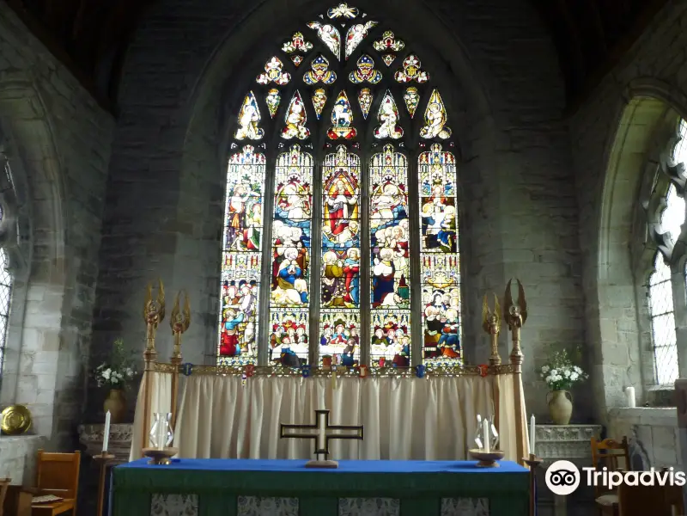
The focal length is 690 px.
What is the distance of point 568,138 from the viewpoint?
8.72 metres

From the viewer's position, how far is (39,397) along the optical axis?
738cm

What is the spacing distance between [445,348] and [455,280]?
2.97 ft

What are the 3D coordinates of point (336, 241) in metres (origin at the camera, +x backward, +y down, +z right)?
(-9.21, -0.22, -0.10)

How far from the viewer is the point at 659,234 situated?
7.35m

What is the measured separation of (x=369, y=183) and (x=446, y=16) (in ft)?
8.01

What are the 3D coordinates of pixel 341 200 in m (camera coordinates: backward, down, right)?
(-9.35, -0.78, -0.03)

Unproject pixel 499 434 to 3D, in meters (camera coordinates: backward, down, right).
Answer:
(-6.35, 1.63, 1.44)

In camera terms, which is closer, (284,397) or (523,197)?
(284,397)

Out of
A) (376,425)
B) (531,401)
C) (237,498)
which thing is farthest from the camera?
(531,401)

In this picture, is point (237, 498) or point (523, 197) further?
point (523, 197)

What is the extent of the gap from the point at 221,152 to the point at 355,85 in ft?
7.02

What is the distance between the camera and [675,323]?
693cm

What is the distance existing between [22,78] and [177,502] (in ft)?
15.4

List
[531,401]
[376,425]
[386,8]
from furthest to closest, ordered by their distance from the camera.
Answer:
1. [386,8]
2. [531,401]
3. [376,425]

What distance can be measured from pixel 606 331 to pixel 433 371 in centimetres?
229

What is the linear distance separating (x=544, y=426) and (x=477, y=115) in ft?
13.6

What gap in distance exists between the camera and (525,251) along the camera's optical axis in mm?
8356

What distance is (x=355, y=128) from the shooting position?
9.65 metres

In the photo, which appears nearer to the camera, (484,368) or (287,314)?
(484,368)

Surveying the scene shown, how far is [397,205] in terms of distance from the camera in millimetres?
9304

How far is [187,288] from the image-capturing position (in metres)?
8.56

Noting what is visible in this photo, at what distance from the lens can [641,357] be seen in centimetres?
760
